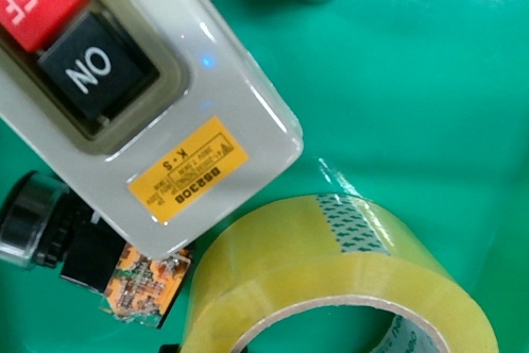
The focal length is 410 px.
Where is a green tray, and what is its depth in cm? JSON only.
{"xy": [439, 91], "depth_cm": 14.4}
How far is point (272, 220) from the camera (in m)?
0.146
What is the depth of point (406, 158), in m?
0.154
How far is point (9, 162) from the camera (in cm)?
15.3
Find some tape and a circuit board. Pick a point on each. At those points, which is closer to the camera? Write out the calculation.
Tape: at (333, 325), depth ~ 18.4 cm
Circuit board: at (88, 256), depth ~ 13.8 cm
Comparison: 13.8 < 18.4
Closer: circuit board
